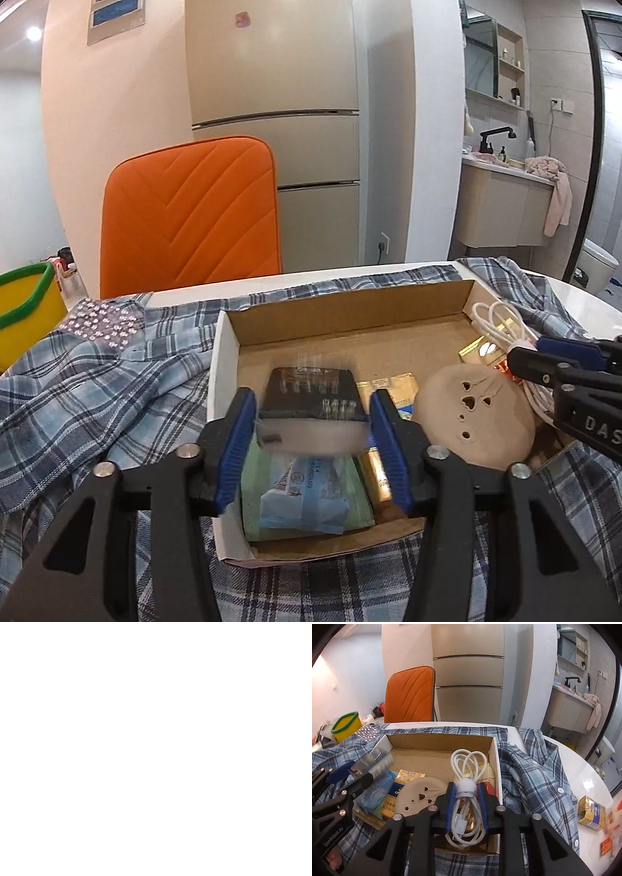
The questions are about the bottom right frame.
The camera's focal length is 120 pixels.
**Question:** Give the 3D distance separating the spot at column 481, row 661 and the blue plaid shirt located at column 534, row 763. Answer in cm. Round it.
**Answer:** 82 centimeters.

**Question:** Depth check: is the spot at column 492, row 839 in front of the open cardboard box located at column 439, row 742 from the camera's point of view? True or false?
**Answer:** True.

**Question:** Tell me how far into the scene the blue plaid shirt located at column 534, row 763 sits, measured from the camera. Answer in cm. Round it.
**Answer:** 19 centimeters.

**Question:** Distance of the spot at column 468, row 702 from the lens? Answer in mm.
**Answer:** 893 millimeters.

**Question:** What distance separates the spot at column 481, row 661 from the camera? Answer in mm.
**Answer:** 650 millimeters.

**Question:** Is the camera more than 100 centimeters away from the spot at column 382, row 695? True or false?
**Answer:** True.

